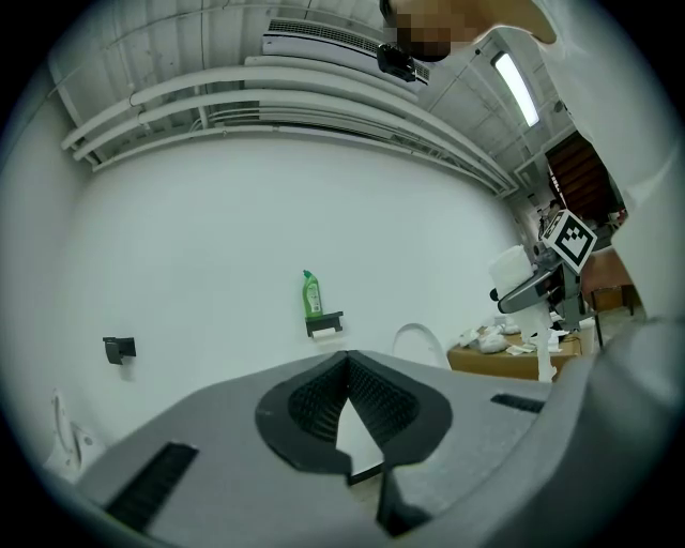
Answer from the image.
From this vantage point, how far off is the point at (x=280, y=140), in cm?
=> 103.3 cm
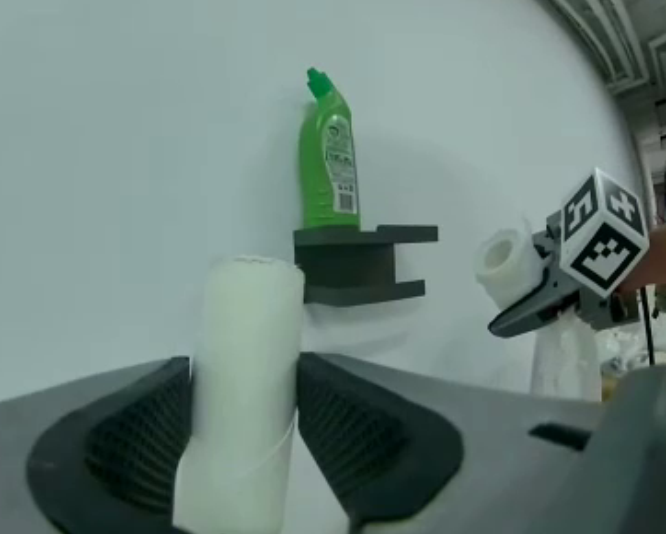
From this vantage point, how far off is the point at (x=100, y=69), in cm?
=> 21.4 cm
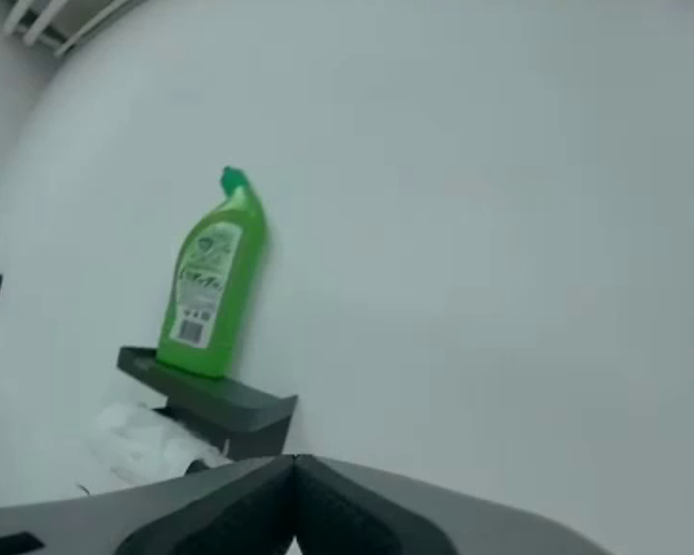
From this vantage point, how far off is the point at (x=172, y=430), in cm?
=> 20.1 cm
